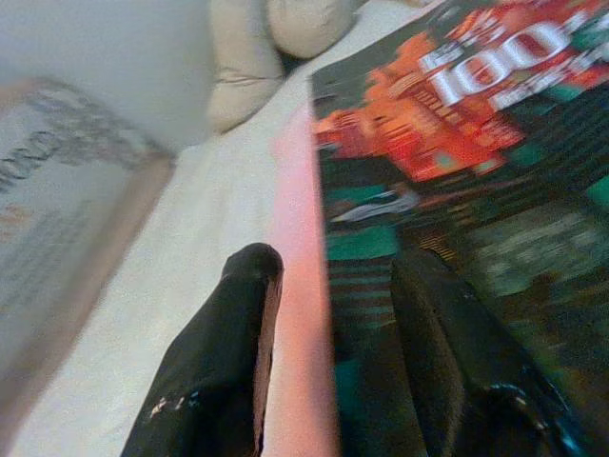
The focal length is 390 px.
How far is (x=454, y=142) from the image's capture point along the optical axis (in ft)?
0.46

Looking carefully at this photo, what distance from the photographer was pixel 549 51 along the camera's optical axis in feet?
0.44

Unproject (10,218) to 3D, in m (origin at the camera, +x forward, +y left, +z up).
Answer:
(0.712, 0.551, 0.023)

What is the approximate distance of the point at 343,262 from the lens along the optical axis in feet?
0.42

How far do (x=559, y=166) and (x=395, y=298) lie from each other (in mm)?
72

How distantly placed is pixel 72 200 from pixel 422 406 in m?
0.94

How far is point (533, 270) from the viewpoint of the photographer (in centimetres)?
10.1

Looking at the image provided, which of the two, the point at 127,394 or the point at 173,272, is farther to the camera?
the point at 173,272

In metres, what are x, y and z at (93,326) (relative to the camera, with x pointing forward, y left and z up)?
(0.613, 0.340, -0.153)

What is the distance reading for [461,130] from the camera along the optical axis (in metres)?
0.14

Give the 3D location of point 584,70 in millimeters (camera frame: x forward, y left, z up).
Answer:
(126, -92, 53)

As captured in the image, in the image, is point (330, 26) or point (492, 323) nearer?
point (492, 323)

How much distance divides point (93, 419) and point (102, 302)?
0.30 m

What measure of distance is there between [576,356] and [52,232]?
0.88 m

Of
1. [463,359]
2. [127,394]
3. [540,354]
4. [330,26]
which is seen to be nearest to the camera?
[463,359]

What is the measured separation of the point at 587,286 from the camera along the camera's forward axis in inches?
3.64

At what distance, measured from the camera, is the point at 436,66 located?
6.25 inches

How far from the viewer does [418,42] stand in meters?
0.17

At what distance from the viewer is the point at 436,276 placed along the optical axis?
80 millimetres

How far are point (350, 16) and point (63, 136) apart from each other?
0.74 meters

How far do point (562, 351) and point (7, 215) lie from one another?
2.872ft

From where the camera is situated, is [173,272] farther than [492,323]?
Yes

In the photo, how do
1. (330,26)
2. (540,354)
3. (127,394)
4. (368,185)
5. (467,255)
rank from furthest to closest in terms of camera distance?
1. (330,26)
2. (127,394)
3. (368,185)
4. (467,255)
5. (540,354)
